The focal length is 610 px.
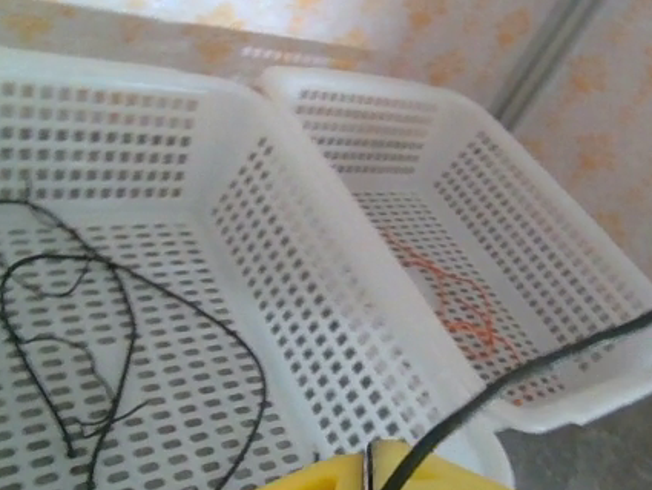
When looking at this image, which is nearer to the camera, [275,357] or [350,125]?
[275,357]

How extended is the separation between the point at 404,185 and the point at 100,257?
0.332 m

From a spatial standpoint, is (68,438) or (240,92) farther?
(240,92)

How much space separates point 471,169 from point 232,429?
1.235 feet

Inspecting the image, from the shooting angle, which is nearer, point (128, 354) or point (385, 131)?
point (128, 354)

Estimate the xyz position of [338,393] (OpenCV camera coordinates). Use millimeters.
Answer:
(8, 89, 362)

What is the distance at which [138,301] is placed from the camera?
399 millimetres

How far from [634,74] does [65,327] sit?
634mm

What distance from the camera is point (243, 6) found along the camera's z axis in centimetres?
51.1

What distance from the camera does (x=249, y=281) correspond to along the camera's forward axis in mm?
432

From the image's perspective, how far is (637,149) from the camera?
26.29 inches

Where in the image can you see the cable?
[603,338]

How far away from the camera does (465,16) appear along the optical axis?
2.114 ft

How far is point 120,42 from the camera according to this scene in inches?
18.96

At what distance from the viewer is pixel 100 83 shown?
1.297 ft

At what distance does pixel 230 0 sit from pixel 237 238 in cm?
20.3

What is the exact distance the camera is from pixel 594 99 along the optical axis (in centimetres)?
70.2

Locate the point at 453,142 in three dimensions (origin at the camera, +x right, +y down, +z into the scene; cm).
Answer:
(13.4, -10.8, 62.6)
